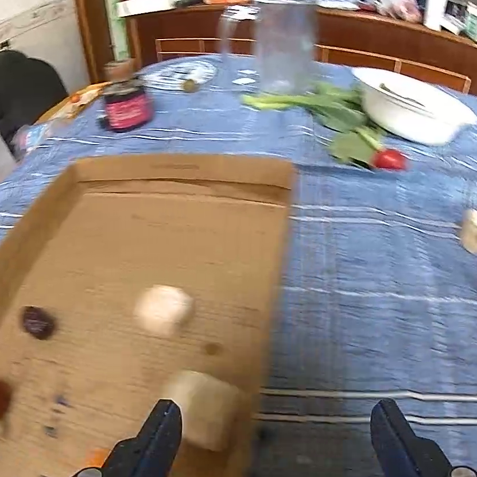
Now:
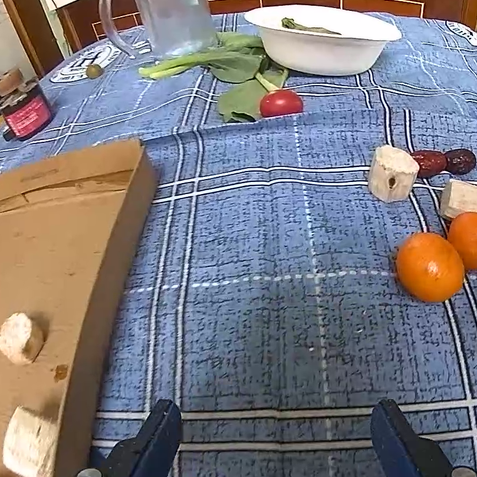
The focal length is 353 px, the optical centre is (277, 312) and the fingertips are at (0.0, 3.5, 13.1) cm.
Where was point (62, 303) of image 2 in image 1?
[206, 288]
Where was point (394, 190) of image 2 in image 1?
out of view
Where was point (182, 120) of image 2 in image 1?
[303, 154]
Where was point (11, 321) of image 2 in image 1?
[163, 292]
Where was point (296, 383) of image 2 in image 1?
[427, 374]
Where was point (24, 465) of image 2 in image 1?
[203, 431]
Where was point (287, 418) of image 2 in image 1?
[423, 399]
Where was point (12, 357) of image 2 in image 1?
[154, 329]
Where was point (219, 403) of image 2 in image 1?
[372, 385]
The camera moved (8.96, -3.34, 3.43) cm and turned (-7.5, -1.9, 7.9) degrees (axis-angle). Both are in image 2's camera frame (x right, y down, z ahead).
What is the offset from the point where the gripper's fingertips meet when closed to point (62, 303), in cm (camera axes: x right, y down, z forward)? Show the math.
Match in image 1: (206, 288)
Lens distortion: too large to triangulate
Estimated depth ≈ 18.6 cm
Right of the camera ≈ -13.0 cm
Down from the camera ≈ -0.5 cm
Offset = (right, down, depth) - fingertips = (-13.0, -0.5, 18.6) - (0.0, 3.5, 13.1) = (-13.0, -4.0, 5.5) cm
Is that point where the fingertips would close? no
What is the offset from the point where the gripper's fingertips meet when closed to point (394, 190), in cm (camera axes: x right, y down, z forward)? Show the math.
Match in image 1: out of view, so can't triangulate
Estimated depth ≈ 19.6 cm
Right of the camera ≈ 7.1 cm
Down from the camera ≈ -7.3 cm
Offset = (right, down, depth) - fingertips = (7.1, -7.3, 19.6) - (0.0, 3.5, 13.1) = (7.1, -10.8, 6.5) cm
Is that point where the fingertips would close? no
